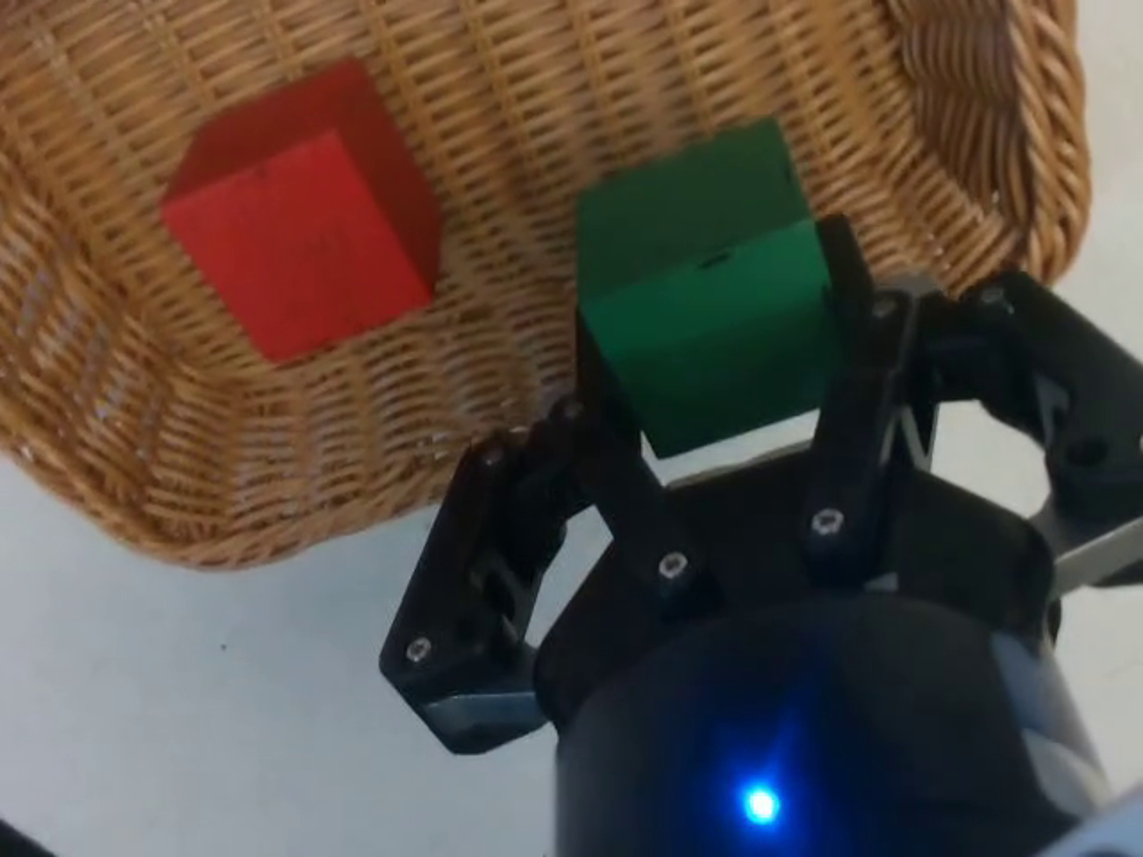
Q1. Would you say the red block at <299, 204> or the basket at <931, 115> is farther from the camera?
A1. the basket

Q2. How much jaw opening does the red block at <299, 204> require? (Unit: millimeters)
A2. 64 mm

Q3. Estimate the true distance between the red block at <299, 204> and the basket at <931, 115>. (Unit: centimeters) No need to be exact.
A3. 17 cm

